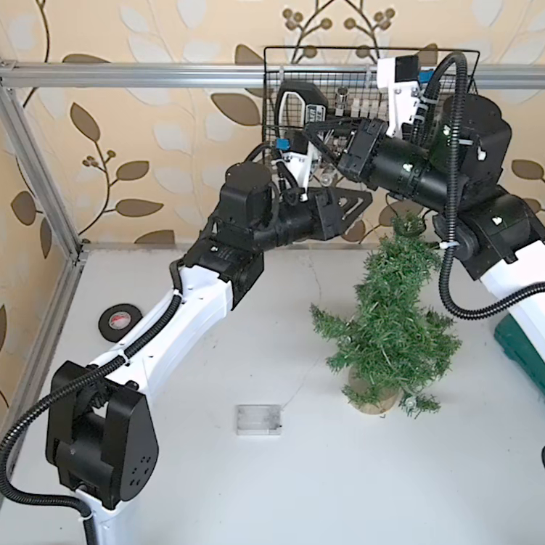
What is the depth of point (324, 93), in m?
0.85
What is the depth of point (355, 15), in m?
0.88
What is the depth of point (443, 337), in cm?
81.0
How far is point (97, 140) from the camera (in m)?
1.06
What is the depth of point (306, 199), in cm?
70.9
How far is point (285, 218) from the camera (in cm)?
69.7
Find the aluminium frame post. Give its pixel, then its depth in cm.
(54, 228), 120.2 cm
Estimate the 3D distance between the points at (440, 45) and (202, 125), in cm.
45.4
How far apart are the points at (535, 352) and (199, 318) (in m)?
0.35
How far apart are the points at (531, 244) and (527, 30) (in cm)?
56.0
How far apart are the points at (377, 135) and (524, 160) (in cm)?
66.4
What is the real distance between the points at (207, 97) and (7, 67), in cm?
34.2
